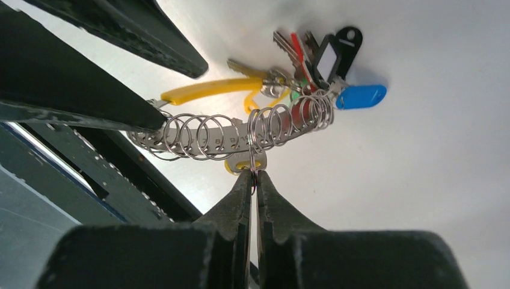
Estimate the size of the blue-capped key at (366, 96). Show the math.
Actual size ~ 3.9 cm
Edges: (337, 98), (384, 95)
Apparent size = sqrt((384 - 337)**2 + (98 - 95)**2) = 47 px
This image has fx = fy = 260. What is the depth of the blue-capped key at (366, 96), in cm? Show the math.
Depth = focal length * actual size / apparent size = 260 * 3.9 / 47 = 21.6 cm
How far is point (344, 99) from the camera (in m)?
0.218
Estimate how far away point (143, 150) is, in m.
0.278
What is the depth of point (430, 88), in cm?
21.3
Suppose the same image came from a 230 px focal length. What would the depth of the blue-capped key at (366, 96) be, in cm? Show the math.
Depth = focal length * actual size / apparent size = 230 * 3.9 / 47 = 19.1 cm
